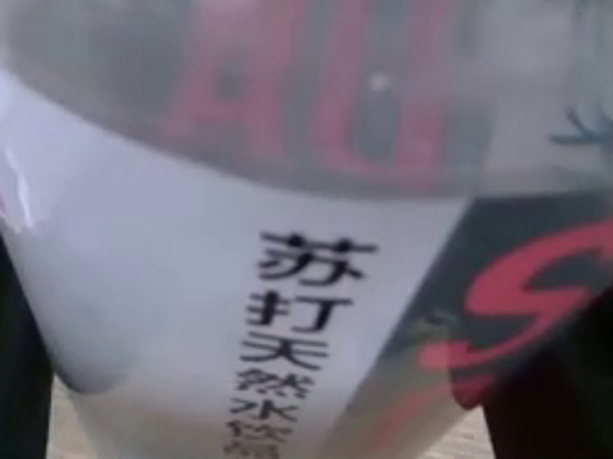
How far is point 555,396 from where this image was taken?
9.1 cm

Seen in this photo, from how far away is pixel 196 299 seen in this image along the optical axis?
0.06 metres

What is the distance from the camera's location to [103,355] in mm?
78

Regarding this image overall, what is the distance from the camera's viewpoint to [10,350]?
8.6 cm

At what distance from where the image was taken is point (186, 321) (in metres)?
0.07

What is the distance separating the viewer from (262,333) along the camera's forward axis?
6.5cm
